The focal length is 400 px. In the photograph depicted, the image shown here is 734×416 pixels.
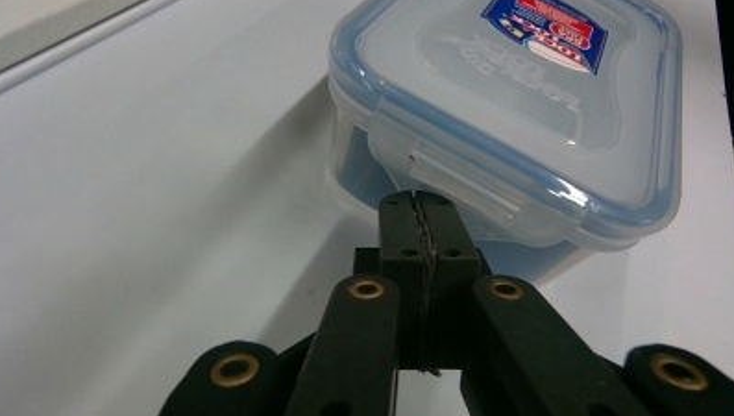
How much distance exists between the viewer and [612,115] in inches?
4.19

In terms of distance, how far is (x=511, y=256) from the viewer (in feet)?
0.355

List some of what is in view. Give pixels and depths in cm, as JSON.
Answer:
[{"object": "box lid", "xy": [527, 93], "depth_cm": 10.3}]

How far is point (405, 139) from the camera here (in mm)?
96

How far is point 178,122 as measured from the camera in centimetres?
13.5

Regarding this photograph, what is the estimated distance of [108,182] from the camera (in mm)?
118

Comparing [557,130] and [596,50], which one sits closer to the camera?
[557,130]

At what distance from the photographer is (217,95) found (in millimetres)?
145

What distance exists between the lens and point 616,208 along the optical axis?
8.9 cm

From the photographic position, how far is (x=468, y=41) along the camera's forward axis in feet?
0.358

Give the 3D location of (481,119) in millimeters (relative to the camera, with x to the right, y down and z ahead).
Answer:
(27, -21, 95)

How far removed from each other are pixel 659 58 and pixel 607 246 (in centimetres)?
8.2

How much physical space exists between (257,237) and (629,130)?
0.107 m

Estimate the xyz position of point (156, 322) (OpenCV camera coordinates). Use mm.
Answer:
(-52, 28, 99)

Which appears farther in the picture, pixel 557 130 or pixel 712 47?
pixel 712 47

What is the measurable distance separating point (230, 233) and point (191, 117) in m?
0.048

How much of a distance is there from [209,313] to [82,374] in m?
0.029

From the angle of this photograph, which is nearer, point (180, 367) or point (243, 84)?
point (180, 367)
